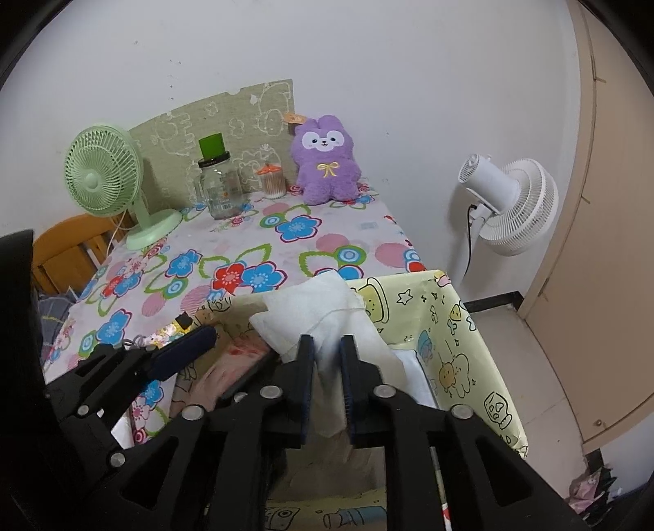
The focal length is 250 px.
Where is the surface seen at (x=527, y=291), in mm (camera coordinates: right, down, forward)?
(1047, 56, 990)

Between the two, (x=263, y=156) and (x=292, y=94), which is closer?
(x=292, y=94)

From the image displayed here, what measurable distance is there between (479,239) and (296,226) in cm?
51.4

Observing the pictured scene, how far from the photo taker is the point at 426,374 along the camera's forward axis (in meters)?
0.194

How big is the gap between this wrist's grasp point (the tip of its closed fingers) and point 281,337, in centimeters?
2.5

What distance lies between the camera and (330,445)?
0.168 metres

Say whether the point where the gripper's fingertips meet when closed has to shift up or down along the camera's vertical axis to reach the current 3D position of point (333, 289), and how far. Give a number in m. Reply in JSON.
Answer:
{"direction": "up", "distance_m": 0.031}

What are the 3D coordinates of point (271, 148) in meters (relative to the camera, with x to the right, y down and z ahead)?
(-0.134, -0.330, 0.562)

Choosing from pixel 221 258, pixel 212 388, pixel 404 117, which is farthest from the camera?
pixel 404 117

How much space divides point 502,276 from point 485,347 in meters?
1.122

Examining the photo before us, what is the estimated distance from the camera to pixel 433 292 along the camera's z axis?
0.613ft

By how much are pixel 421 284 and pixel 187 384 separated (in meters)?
0.186

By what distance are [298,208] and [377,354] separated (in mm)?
430

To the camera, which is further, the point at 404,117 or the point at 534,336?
the point at 534,336

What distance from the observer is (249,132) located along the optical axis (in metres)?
0.526

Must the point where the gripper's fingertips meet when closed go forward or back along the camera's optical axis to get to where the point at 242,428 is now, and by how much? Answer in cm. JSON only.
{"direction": "back", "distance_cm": 6.9}

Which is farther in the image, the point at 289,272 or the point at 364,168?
the point at 364,168

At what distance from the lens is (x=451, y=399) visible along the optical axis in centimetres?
15.2

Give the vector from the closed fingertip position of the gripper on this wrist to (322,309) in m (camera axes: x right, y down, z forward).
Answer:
(-0.002, -0.021, 0.007)

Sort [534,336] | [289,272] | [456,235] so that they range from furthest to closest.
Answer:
1. [534,336]
2. [456,235]
3. [289,272]

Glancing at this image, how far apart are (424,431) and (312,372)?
49mm

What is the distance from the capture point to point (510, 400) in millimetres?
101

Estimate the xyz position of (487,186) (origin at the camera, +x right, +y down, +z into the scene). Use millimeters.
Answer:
(392, -227, 485)

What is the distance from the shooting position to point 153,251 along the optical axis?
46.2 cm

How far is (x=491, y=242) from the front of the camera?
54.7 cm

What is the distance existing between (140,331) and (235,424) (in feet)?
1.099

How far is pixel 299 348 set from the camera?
10.8 cm
